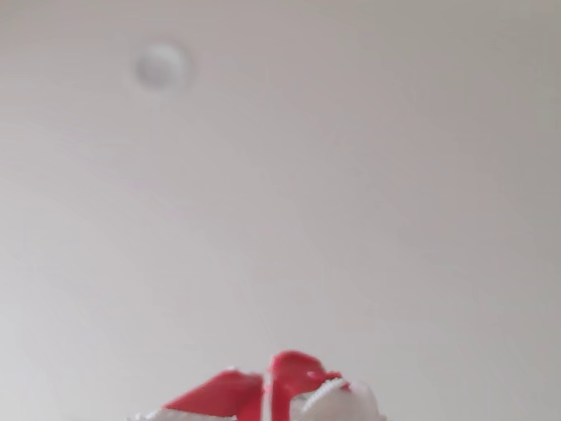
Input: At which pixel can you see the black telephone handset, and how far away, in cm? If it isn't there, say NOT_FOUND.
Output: NOT_FOUND
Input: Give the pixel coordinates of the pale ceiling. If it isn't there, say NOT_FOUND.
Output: x=353, y=231
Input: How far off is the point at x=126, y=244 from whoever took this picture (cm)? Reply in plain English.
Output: 138cm from the camera.
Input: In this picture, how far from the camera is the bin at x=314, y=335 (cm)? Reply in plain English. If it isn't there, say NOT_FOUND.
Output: NOT_FOUND
